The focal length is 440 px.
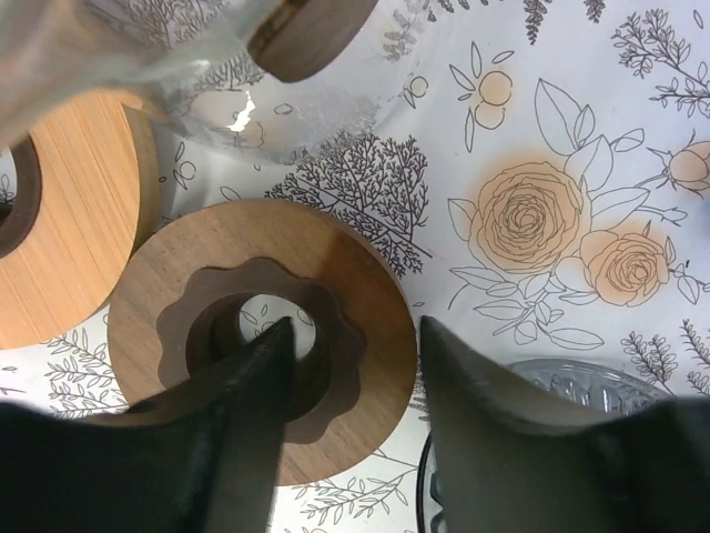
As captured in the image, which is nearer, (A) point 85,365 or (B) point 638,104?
(B) point 638,104

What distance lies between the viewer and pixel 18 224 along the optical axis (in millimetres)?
129

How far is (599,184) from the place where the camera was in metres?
0.14

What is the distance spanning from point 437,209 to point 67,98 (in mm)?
115

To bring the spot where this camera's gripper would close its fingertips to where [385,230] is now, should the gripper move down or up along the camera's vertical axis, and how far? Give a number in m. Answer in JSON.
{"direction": "up", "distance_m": 0.034}

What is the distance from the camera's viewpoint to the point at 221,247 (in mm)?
127

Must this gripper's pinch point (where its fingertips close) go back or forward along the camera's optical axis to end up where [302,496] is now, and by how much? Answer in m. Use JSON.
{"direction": "forward", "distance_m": 0.037}

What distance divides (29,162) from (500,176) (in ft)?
0.47

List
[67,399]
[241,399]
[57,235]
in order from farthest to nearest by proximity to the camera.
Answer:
[67,399] → [57,235] → [241,399]

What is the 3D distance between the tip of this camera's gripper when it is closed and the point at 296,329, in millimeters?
26

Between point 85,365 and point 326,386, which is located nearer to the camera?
point 326,386

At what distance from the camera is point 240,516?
0.270 ft

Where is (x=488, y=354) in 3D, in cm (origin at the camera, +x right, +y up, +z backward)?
(4.9, -3.1, -16.4)

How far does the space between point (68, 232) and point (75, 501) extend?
0.367ft

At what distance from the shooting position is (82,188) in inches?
4.93

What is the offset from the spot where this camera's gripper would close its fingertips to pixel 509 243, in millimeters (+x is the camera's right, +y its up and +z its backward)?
(54, 29, -2)

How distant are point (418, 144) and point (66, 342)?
0.15m

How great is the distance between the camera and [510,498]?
62mm

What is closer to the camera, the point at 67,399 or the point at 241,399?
the point at 241,399

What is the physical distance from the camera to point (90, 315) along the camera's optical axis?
0.454 ft

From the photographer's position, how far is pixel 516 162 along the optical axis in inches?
5.66

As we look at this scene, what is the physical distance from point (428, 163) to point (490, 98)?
28 millimetres

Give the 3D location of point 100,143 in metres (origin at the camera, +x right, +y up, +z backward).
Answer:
(-0.073, 0.036, -0.121)

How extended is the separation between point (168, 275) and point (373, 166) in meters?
0.07

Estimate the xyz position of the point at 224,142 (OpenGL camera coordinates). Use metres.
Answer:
(-0.045, 0.043, -0.146)

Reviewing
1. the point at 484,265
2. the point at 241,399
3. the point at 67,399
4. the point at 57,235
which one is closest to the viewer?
the point at 241,399

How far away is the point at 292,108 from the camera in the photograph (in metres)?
0.14
